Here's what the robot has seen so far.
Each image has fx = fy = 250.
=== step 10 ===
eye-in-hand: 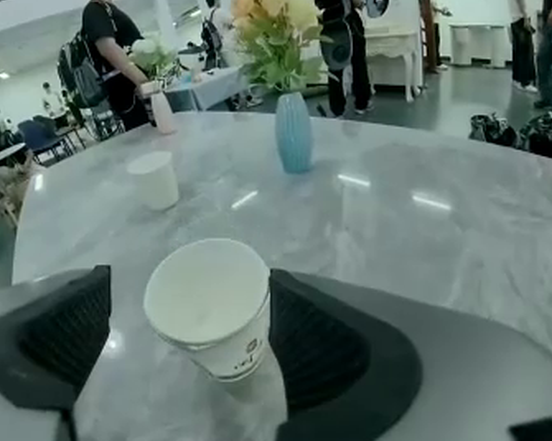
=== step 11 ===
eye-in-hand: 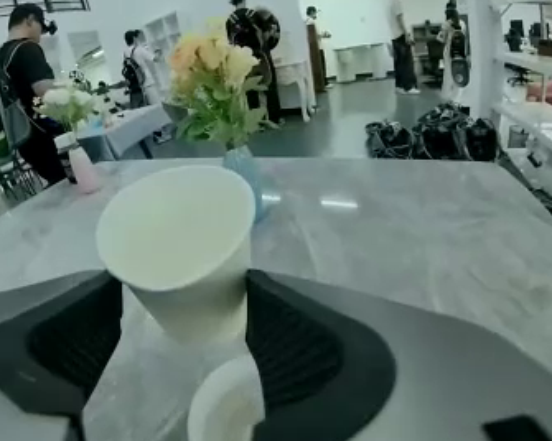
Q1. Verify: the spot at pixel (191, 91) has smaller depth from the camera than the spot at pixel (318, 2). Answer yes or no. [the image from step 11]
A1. Yes.

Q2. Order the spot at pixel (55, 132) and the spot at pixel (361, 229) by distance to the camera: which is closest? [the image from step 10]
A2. spot at pixel (361, 229)

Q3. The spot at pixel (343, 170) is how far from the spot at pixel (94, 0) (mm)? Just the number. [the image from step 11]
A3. 5151

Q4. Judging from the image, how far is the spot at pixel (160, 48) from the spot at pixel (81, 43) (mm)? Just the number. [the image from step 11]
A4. 1790

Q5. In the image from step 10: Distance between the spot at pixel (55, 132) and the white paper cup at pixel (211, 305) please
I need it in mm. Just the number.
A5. 3766

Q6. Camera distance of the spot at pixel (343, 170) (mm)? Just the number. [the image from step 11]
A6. 501

